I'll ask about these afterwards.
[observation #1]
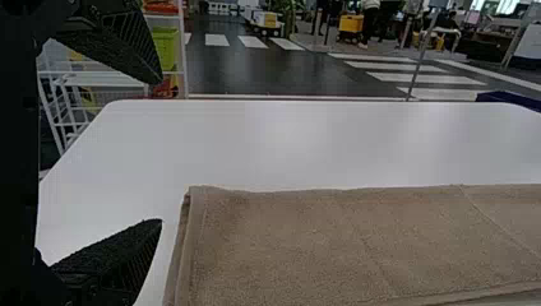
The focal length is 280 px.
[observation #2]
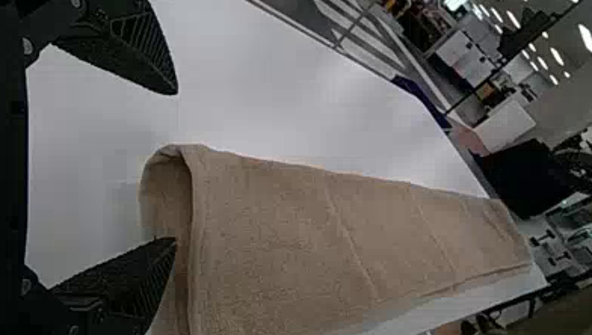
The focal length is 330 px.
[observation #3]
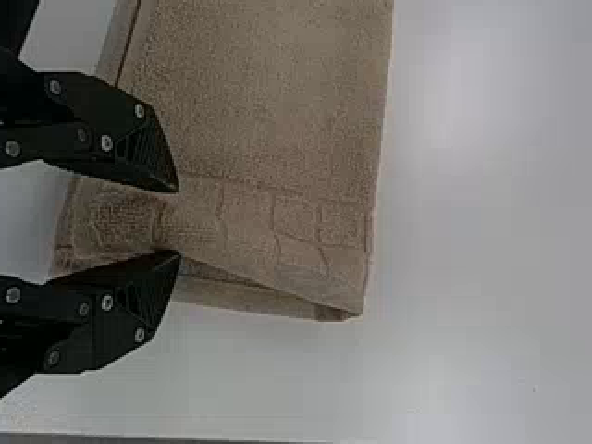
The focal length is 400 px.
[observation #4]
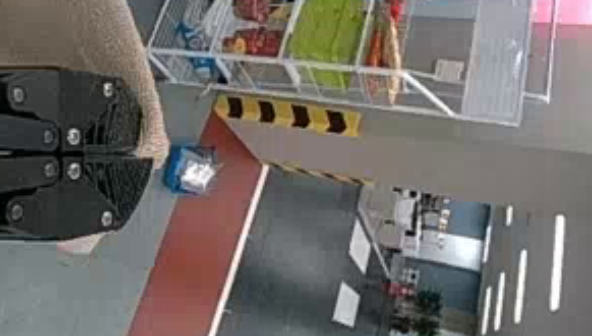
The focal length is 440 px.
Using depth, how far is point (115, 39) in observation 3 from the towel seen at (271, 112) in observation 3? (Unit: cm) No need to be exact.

9

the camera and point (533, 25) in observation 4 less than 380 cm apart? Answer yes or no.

Yes

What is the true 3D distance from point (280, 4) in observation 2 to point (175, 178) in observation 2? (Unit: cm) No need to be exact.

378

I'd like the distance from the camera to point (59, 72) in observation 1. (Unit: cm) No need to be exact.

162

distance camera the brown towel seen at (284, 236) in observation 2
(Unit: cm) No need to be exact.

29

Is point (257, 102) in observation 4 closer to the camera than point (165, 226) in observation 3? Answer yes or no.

No

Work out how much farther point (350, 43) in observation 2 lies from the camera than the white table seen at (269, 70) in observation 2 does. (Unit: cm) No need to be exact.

396

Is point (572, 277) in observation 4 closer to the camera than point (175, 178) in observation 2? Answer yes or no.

No

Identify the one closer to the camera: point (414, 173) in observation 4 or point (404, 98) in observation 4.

point (404, 98) in observation 4

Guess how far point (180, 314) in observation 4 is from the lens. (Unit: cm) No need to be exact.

245

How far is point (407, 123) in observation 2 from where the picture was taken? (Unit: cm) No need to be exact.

78

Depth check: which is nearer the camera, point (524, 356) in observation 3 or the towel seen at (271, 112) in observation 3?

towel seen at (271, 112) in observation 3

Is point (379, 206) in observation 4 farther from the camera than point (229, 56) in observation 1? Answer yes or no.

Yes

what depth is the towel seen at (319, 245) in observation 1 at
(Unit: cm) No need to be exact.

30

